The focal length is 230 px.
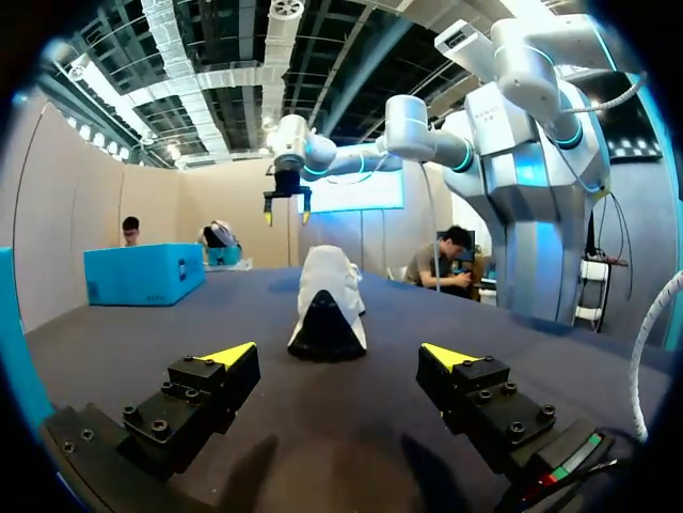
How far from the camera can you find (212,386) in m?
0.061

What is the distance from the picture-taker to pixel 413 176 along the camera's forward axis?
2525mm

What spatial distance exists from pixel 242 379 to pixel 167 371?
0.593 feet

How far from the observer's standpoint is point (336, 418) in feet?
0.464

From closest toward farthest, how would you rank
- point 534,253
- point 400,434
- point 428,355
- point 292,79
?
point 428,355
point 400,434
point 534,253
point 292,79

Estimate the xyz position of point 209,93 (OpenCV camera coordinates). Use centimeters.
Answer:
(-293.7, -378.8, 338.3)

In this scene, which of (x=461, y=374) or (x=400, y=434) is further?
(x=400, y=434)

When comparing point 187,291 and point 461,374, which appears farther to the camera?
point 187,291

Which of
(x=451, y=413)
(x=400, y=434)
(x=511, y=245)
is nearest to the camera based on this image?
(x=451, y=413)

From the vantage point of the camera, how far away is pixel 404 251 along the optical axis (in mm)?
2448

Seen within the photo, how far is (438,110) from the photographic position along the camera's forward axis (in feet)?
12.088

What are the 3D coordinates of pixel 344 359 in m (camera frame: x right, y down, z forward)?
(0.005, 0.110, 0.238)

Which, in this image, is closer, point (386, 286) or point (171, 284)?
point (171, 284)

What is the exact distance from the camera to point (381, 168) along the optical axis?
0.915m

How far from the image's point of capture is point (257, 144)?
213.21 inches

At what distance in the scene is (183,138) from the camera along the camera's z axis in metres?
4.412

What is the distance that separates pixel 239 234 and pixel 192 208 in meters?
0.715

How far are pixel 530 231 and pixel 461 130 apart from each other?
40.5 centimetres

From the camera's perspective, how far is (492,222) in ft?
2.153

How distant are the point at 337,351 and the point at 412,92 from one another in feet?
17.697

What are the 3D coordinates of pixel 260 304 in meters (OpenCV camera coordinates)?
(-0.173, 0.093, 0.468)

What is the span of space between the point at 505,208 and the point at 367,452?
71.5cm

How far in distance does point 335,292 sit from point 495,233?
0.724 m
